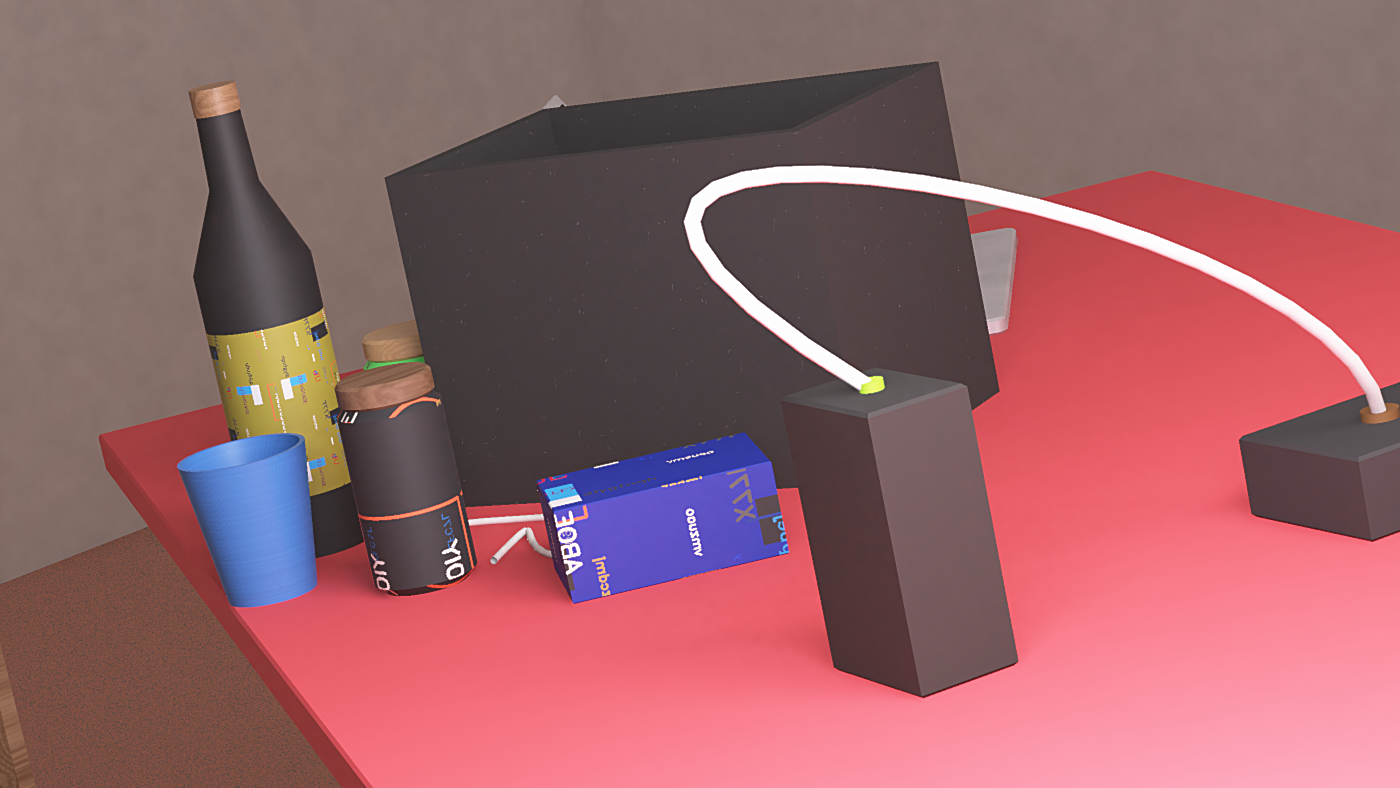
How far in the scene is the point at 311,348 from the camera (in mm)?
2380

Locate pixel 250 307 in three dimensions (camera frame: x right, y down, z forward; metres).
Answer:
(-0.279, -0.054, 2.361)

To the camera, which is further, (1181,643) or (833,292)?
(833,292)

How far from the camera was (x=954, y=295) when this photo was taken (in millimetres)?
2422

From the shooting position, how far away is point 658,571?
217.0cm

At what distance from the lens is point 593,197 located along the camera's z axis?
2338 mm

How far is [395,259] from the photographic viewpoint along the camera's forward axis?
22.161 ft

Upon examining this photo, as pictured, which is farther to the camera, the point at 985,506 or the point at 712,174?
the point at 712,174

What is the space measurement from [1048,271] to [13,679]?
3.086 meters

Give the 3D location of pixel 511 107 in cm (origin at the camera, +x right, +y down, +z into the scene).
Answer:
(-34.4, -52.3, 693.4)

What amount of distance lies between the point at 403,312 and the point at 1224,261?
414.3 centimetres

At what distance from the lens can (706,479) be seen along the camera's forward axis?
85.21 inches

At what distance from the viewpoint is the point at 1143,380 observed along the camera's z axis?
242.1cm

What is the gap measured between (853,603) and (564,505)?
30.8 centimetres

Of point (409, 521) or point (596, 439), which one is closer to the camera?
point (409, 521)

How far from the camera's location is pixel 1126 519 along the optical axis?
6.920 ft

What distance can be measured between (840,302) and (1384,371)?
337 mm

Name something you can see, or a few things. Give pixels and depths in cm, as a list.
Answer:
- jar (404, 479): 223.5 cm
- bottle (267, 318): 236.4 cm
